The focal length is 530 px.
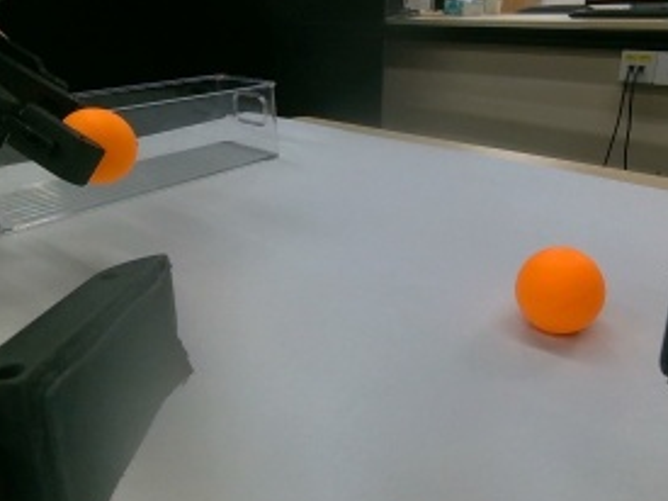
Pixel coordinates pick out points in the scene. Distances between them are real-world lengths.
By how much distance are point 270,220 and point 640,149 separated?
1365mm

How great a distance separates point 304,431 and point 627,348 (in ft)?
0.476

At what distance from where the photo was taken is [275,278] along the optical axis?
12.06 inches

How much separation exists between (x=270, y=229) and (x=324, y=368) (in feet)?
0.522

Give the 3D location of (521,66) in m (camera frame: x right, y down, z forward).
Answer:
(0.564, -0.552, 1.539)

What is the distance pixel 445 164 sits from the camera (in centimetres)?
47.5

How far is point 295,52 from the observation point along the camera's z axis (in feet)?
3.451

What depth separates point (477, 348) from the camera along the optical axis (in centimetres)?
23.5

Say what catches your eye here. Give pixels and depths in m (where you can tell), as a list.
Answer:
- tray (149, 152)
- loose ball (559, 288): 0.222 m

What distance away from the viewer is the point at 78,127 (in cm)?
27.2

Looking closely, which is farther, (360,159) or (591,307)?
(360,159)

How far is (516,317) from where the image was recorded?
10.02 inches

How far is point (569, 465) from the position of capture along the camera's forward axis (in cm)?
17.4

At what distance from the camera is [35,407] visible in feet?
0.191

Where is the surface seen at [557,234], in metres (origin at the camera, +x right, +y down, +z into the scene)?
(0.144, -0.010, 0.331)

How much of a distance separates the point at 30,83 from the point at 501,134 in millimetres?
1558

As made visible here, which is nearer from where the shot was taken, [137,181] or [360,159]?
[137,181]

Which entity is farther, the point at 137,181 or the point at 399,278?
the point at 137,181
